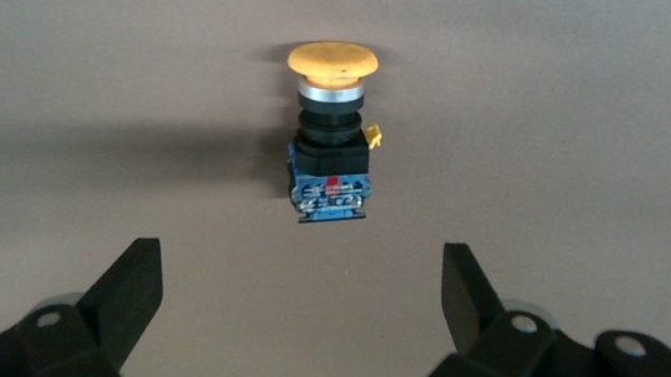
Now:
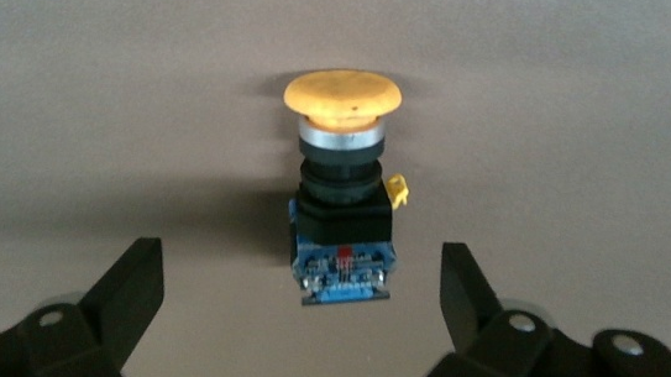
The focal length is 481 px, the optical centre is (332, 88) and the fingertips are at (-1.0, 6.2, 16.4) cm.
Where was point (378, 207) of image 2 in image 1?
[359, 147]
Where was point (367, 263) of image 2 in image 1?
[349, 190]
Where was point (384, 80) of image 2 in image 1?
[365, 51]
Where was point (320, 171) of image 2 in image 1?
[315, 119]
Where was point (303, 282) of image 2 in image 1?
[299, 205]
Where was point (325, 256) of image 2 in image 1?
[318, 184]
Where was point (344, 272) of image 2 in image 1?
[331, 197]
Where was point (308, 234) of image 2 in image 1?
[305, 168]
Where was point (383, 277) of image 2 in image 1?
[361, 201]
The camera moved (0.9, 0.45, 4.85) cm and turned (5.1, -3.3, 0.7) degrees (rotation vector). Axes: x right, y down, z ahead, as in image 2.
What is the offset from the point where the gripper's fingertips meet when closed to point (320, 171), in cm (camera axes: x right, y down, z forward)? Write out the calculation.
Match in image 1: (315, 119)
Lens distortion: small
Without the rotation = (315, 119) rotated by (-5.1, 3.3, -0.7) degrees = (343, 162)
Disparity in x = 343 - 320 = 23 px
Pixels from centre = 343 - 332 = 11 px
Depth = (focal length * move right - pixels from centre * move ahead) / disparity = (481 * 0.9 - 11 * 4.85) / 23 = (432.9 - 53.35) / 23 = 379.55 / 23 = 16.5 cm
Right of the camera = (x - centre x) * depth / focal length = (320 - 332) * 16.5 / 481 = -0.4 cm
Down from the camera = (y - centre y) * depth / focal length = (171 - 88) * 16.5 / 481 = 2.8 cm
From the fingertips = (right, down, depth) - fingertips = (-0.4, 2.8, 16.5) - (-1.0, 6.2, 16.4) = (0.6, -3.4, 0.1) cm
Is that point where the fingertips would close? no
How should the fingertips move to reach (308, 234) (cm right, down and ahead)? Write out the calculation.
Match in image 1: (305, 168)
Lens distortion: small
Without the rotation = (305, 168) rotated by (-5.1, 3.3, -0.7) degrees = (334, 213)
Disparity in x = 334 - 308 = 26 px
Pixels from centre = 334 - 332 = 2 px
Depth = (focal length * move right - pixels from centre * move ahead) / disparity = (481 * 0.9 - 2 * 4.85) / 26 = (432.9 - 9.7) / 26 = 423.2 / 26 = 16.3 cm
Right of the camera = (x - centre x) * depth / focal length = (308 - 332) * 16.3 / 481 = -0.8 cm
Down from the camera = (y - centre y) * depth / focal length = (234 - 88) * 16.3 / 481 = 4.9 cm
From the fingertips = (right, down, depth) - fingertips = (-0.8, 4.9, 16.3) - (-1.0, 6.2, 16.4) = (0.2, -1.3, -0.1) cm
Is that point where the fingertips would close? maybe
